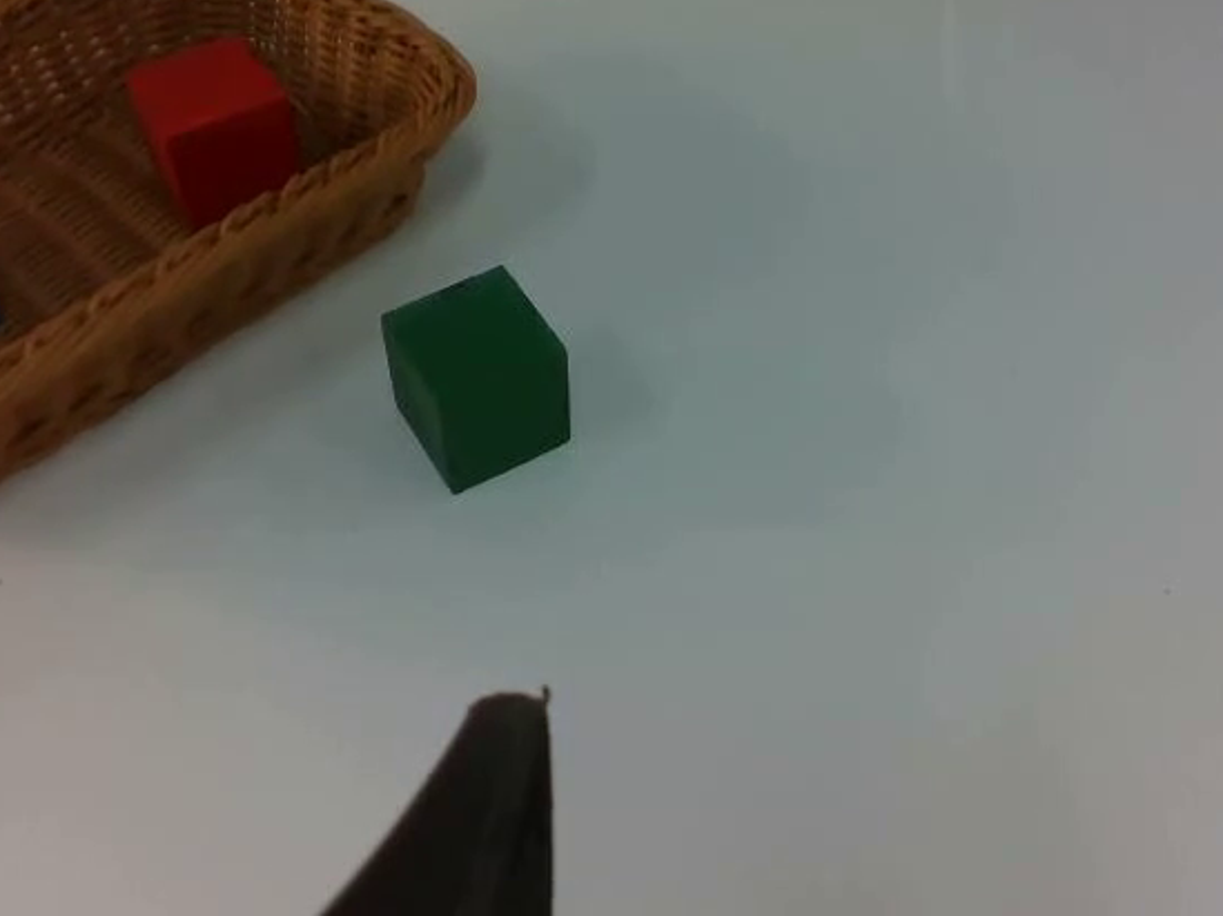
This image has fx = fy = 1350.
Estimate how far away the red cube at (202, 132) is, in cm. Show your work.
Physical span ≈ 5.5 cm
Edge pixels: (152, 154), (288, 96)
Span in pixels = √((288 − 152)² + (154 − 96)²) = 148 px
Depth = focal length × physical span / span in pixels = 1350 × 5.5 / 148 = 50.2 cm
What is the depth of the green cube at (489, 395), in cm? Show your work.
Physical span ≈ 6.6 cm
Edge pixels: (443, 289), (518, 463)
Span in pixels = √((518 − 443)² + (463 − 289)²) = 189 px
Depth = focal length × physical span / span in pixels = 1350 × 6.6 / 189 = 47.1 cm
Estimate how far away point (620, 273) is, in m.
0.55
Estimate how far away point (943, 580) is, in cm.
45.3
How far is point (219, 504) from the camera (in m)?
0.47
